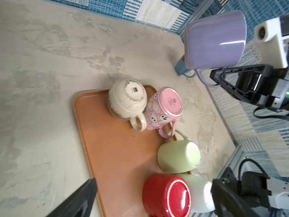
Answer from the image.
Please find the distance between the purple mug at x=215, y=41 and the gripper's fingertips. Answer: 21 cm.
